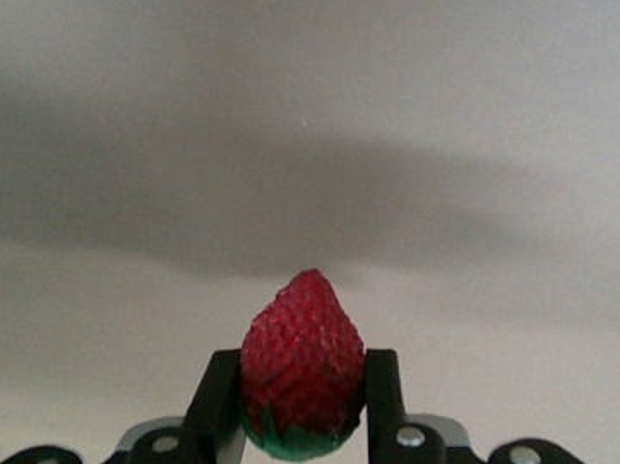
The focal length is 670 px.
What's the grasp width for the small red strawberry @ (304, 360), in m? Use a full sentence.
Edge to edge, the small red strawberry @ (304, 360) spans 0.026 m.

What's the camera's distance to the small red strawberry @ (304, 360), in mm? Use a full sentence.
From where the picture was taken, the small red strawberry @ (304, 360) is about 135 mm away.

